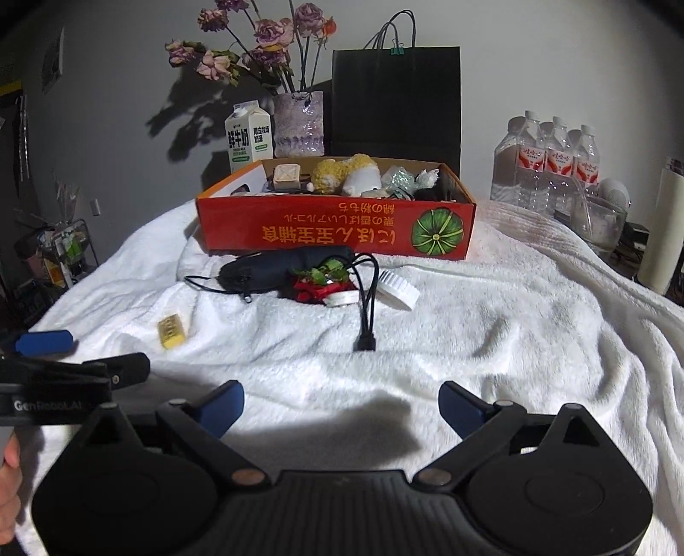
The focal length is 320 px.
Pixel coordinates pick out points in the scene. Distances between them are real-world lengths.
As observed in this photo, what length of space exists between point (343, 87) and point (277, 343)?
20.35 inches

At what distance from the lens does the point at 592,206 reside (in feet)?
1.019

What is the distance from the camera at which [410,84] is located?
1.502 ft

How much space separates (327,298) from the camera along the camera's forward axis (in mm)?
252

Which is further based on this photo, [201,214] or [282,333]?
[201,214]

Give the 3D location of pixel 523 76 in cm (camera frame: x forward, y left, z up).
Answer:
(43.0, -35.4, 45.7)

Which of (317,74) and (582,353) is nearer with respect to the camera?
(582,353)

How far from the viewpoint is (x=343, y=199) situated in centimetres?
31.5

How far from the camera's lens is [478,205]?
0.445 metres

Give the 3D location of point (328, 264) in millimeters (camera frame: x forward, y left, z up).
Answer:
(291, 15, 39)

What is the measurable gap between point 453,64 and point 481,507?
1.942ft

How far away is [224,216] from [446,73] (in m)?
0.435

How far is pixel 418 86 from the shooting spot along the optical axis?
0.454 m

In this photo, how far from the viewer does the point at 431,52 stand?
40.7 centimetres

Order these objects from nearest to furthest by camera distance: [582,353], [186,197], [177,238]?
[582,353], [177,238], [186,197]

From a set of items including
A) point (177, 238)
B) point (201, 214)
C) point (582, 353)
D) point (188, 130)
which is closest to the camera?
point (582, 353)

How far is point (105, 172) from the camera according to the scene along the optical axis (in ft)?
3.352

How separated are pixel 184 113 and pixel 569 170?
3.387ft

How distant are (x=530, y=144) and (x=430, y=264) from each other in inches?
17.00

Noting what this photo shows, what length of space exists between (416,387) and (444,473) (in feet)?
0.426

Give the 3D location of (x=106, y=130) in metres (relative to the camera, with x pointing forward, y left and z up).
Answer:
(0.892, 0.993, 0.741)

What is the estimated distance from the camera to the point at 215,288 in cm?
28.1

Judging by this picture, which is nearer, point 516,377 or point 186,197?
point 516,377
